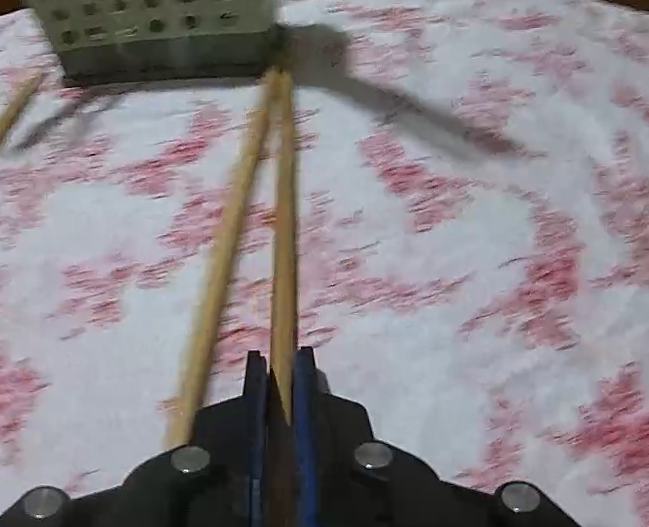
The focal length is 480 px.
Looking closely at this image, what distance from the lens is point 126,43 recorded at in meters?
0.212

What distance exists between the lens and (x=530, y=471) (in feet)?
0.373

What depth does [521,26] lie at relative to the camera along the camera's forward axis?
0.267 m

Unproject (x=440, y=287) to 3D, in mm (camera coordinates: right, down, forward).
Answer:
(37, 8, 150)

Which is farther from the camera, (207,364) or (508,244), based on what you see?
(508,244)

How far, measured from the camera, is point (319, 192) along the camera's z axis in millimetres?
175

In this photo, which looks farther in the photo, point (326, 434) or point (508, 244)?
point (508, 244)

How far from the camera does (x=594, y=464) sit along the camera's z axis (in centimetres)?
11.3

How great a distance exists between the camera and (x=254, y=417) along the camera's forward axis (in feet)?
0.291

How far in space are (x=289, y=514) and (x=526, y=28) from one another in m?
0.301

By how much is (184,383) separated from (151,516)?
0.242 feet

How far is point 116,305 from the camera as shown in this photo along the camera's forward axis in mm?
147

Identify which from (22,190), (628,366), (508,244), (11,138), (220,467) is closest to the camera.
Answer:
(220,467)

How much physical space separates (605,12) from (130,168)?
1.207 ft

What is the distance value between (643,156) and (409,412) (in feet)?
0.566

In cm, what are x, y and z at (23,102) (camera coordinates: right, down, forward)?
(-17.1, -9.2, 22.4)

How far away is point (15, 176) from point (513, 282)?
0.215 m

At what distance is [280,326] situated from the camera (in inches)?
5.54

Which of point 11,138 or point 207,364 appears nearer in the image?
point 207,364

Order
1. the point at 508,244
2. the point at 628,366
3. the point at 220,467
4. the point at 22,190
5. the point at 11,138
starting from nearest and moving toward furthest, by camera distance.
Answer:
the point at 220,467
the point at 628,366
the point at 508,244
the point at 22,190
the point at 11,138

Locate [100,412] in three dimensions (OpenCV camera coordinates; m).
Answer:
(-0.065, 0.045, 0.125)

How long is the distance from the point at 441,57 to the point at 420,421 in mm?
194

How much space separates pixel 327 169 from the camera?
7.20 inches
